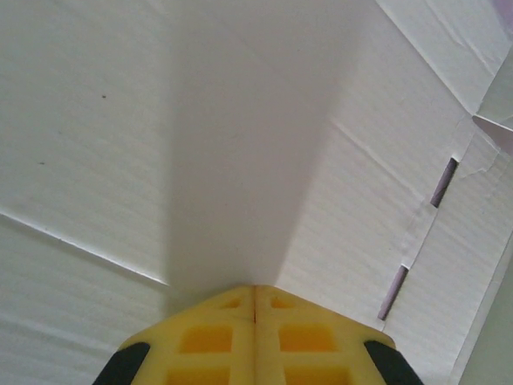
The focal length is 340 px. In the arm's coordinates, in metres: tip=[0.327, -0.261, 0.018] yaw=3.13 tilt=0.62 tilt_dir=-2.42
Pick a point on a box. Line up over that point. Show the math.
Box: pixel (197, 132)
Going straight down, the gripper lands at: (252, 304)
Error right in the image ≈ -0.016 m
Error up in the image ≈ 0.047 m
Image right, in the arm's axes = (cos(yaw), sin(yaw)) = (cos(3.13), sin(3.13)) = (-1.000, 0.012)
Image up, in the arm's axes = (-sin(yaw), cos(yaw)) = (-0.012, -1.000)
Move = error right × image right + error up × image up = -0.016 × (-1.000, 0.012) + 0.047 × (-0.012, -1.000) = (0.015, -0.047) m
Goal = tip + move = (0.327, -0.261) + (0.015, -0.047) = (0.342, -0.308) m
Distance to move = √(0.015² + (-0.047)²) = 0.049 m
Lined up before moving (within 0.02 m)? 0.049 ≥ 0.02, so no
